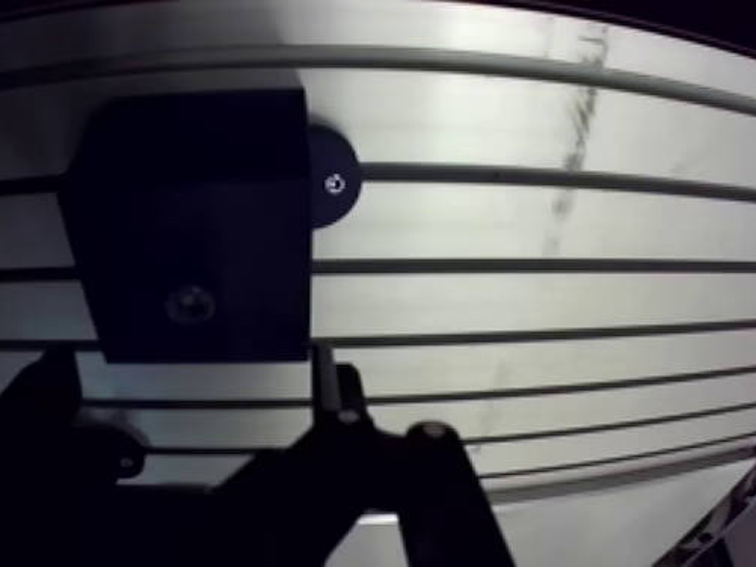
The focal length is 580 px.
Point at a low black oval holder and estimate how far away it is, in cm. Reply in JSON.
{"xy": [207, 178], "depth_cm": 16.1}
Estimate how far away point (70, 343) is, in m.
0.30
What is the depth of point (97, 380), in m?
0.32
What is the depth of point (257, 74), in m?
0.20
